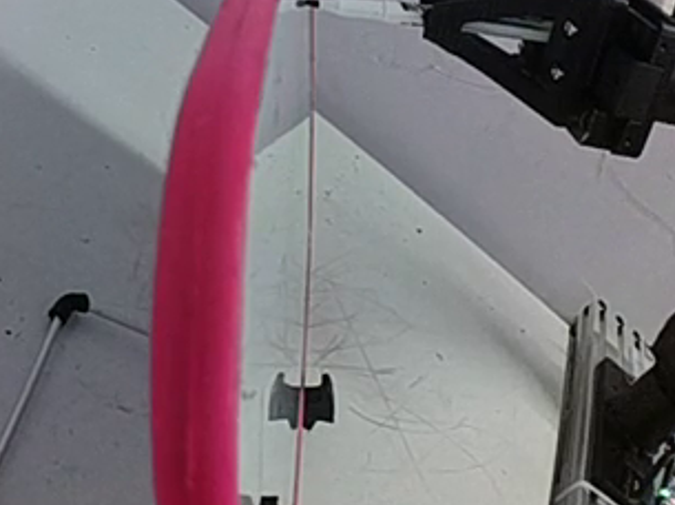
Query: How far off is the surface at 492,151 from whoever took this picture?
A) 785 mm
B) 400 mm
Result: A)
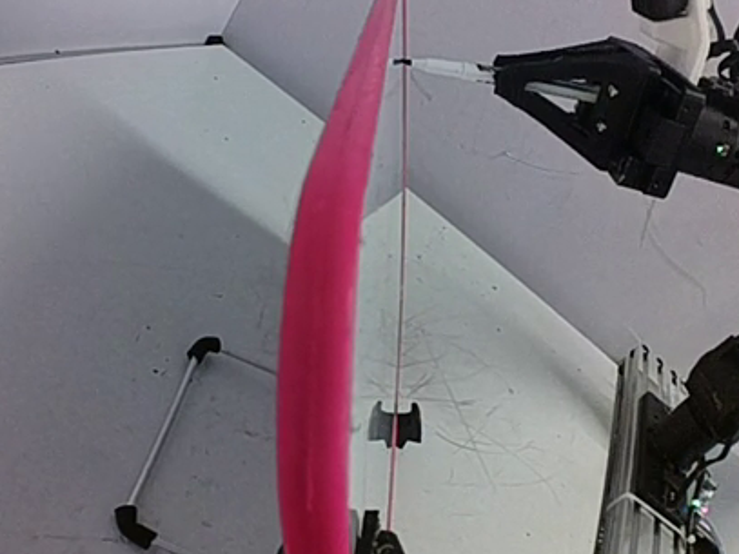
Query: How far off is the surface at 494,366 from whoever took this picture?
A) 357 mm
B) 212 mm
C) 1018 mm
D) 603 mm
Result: D)
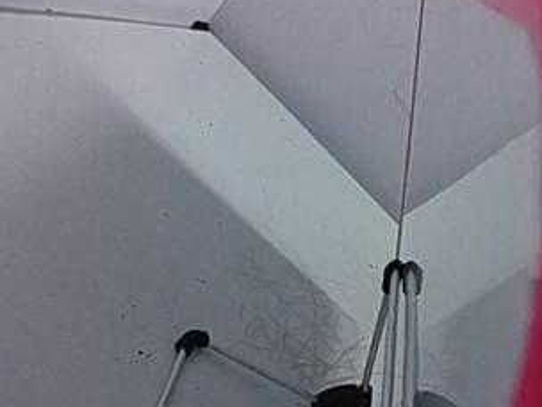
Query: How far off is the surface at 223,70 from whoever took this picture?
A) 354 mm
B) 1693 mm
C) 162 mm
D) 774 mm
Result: D)
